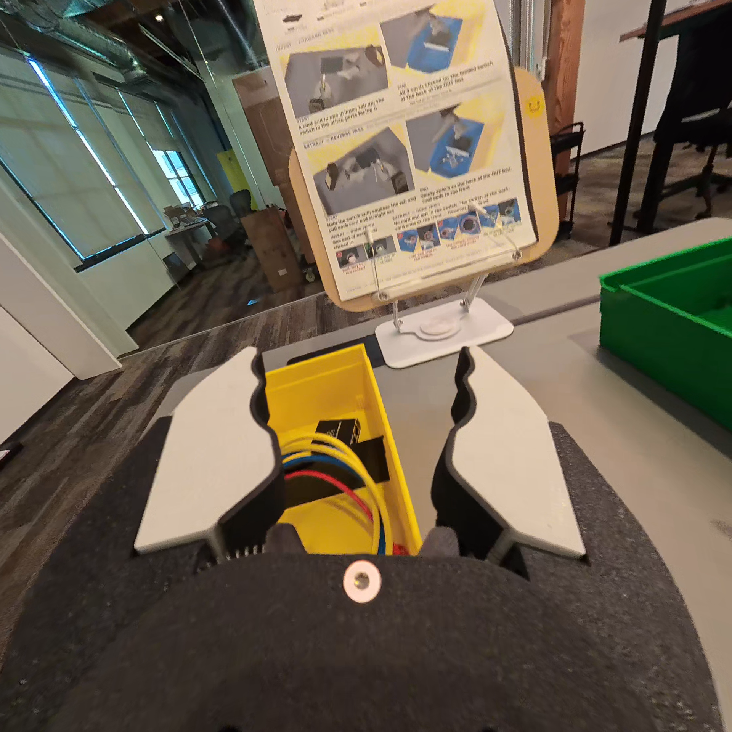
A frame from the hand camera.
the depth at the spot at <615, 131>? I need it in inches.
166.6 inches.
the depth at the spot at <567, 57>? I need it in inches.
84.6 inches.
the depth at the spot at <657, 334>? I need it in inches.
13.5 inches.
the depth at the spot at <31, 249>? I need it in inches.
98.1 inches.
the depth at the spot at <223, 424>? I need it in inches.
3.3 inches.
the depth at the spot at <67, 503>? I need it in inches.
61.5 inches.
